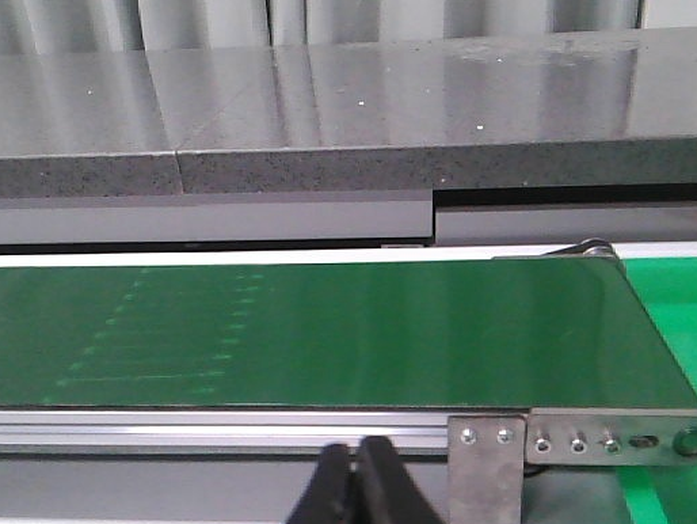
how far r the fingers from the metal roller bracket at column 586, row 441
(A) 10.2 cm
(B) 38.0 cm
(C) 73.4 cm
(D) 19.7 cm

D

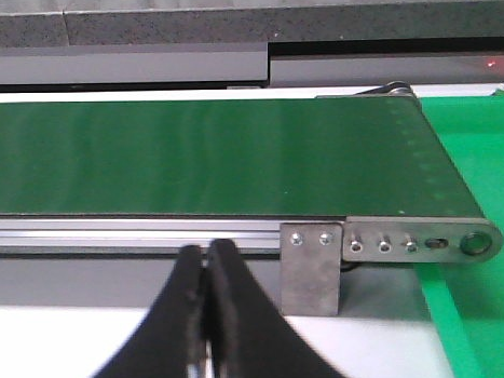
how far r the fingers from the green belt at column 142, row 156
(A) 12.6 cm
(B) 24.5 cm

B

